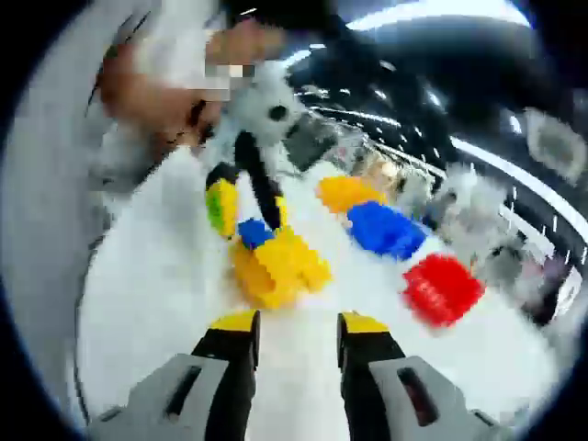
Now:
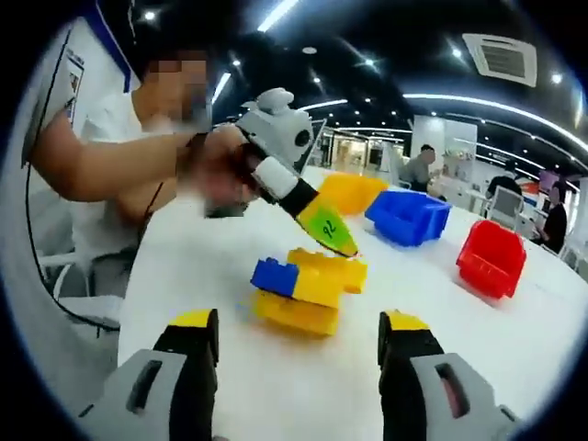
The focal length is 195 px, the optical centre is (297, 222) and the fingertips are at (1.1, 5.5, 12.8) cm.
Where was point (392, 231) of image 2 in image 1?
[364, 237]
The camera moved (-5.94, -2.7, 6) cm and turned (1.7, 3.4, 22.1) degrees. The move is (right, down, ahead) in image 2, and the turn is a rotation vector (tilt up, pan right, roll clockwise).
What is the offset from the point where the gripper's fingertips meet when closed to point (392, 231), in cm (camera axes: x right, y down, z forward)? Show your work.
Match in image 1: (364, 237)
Lens distortion: too large to triangulate
Depth by eye ≈ 31.4 cm
Right of the camera ≈ 16.7 cm
Down from the camera ≈ 1.7 cm
From the fingertips = (right, down, depth) - fingertips = (16.7, 1.7, 31.4) - (1.1, 5.5, 12.8) = (15.6, -3.8, 18.6) cm
If I closed now, would that point be between the fingertips? no
